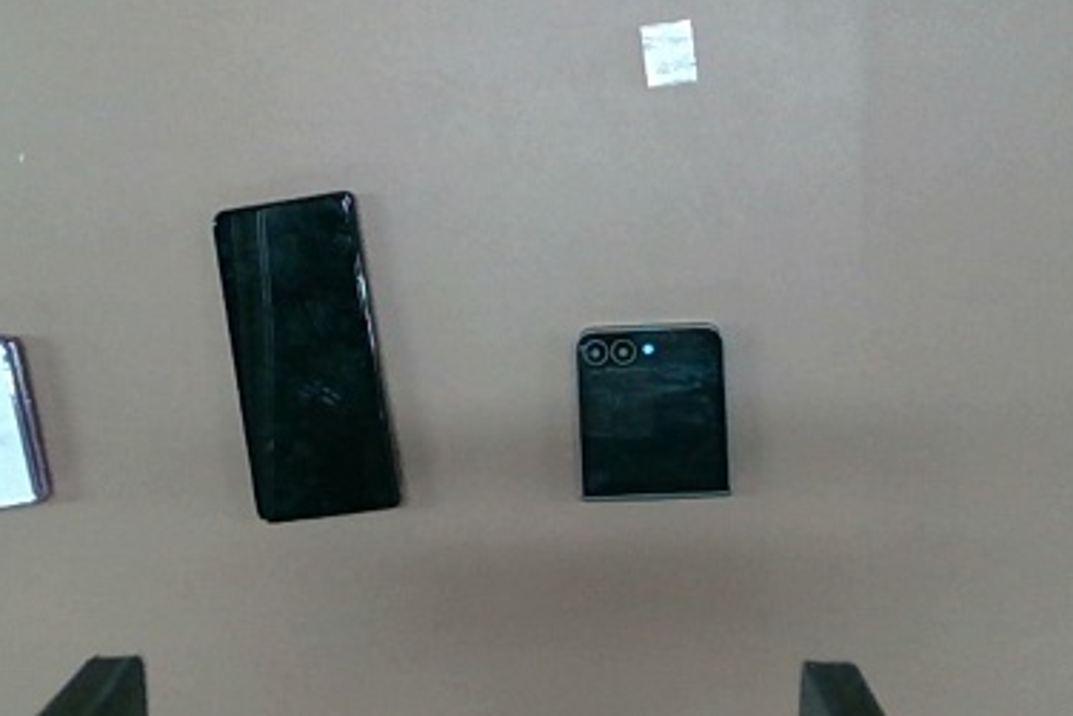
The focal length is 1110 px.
Can you estimate how wide the black flip phone seen at [292, 255] actually is, in cm? A rough figure will do. Leave out the unit.
Answer: 7
What is the real-world size of the black flip phone seen at [292, 255] at its longest, in cm? A rough figure will do. Leave out the unit.
Answer: 15
If I'm looking through this camera, how far away is the small white scrap seen at [666, 41], in cm? A rough figure will do. Leave out the unit.
Answer: 53
